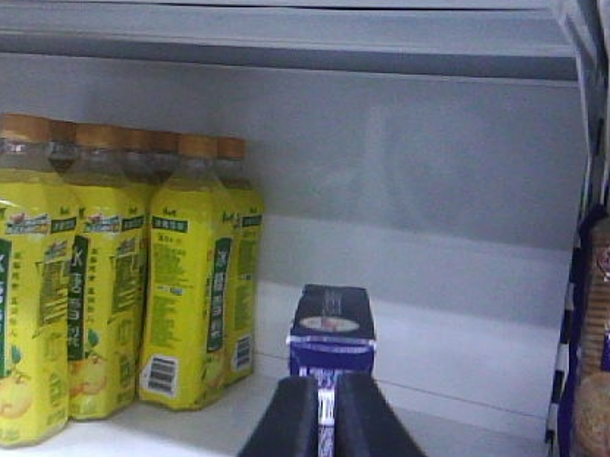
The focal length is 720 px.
(1) Find the distance between the surface at x=604, y=232 and the camera.
Solution: 48.6 centimeters.
(2) How much distance separates the camera from the surface at x=9, y=352?
Solution: 46.2 centimeters.
(3) Tell me the distance between the surface at x=418, y=299 and the surface at x=516, y=435.
Solution: 13.4 centimeters.
